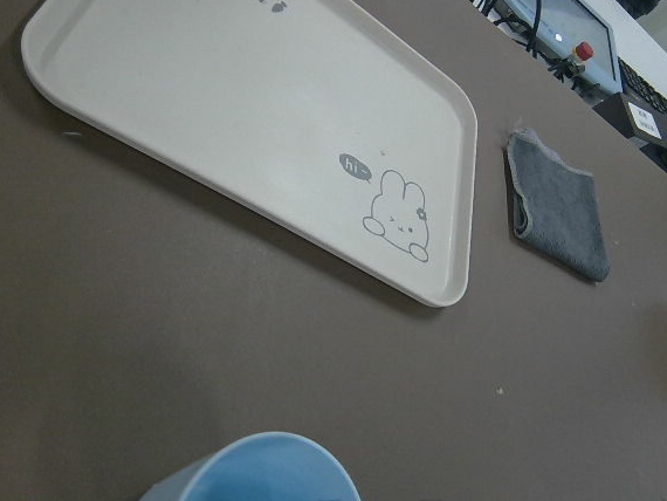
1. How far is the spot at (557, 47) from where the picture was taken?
84.8cm
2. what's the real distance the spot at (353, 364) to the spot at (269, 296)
6.5cm
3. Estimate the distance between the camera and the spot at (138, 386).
25.1cm
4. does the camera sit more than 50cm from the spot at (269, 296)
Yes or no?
No
